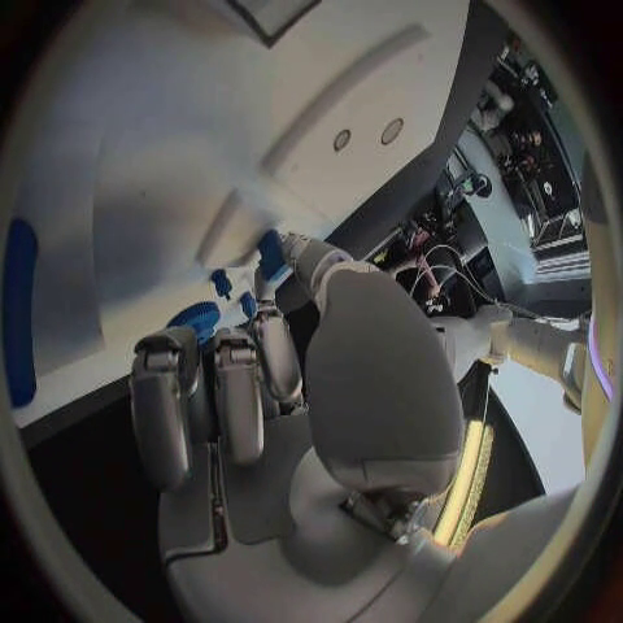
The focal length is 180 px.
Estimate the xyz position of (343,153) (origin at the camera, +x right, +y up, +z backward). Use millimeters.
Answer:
(25, 85, -98)

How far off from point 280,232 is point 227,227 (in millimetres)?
55

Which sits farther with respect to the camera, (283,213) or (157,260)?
(283,213)

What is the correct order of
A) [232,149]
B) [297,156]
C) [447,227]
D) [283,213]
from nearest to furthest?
1. [232,149]
2. [297,156]
3. [283,213]
4. [447,227]

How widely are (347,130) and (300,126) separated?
0.034 m

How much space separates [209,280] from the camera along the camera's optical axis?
138 millimetres

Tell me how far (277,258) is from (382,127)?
108mm

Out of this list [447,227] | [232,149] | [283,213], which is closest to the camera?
[232,149]

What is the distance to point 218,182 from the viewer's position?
6.9 cm

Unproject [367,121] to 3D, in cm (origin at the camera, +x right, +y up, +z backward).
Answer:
(3.7, 9.3, -7.9)

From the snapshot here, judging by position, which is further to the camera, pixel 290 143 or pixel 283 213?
pixel 283 213

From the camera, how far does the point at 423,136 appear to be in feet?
0.401

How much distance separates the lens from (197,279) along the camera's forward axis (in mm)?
124

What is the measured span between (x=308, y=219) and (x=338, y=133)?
0.252ft

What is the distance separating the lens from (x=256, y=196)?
0.091 meters

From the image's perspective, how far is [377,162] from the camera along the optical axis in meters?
0.130

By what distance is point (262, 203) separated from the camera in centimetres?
9.9

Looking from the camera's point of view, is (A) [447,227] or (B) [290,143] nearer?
(B) [290,143]

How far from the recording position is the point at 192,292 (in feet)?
0.434

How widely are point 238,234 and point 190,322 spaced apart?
89mm

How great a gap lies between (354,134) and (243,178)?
2.82 inches

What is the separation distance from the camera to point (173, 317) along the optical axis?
13.8 centimetres

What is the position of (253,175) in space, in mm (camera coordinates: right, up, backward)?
(-27, 56, -78)
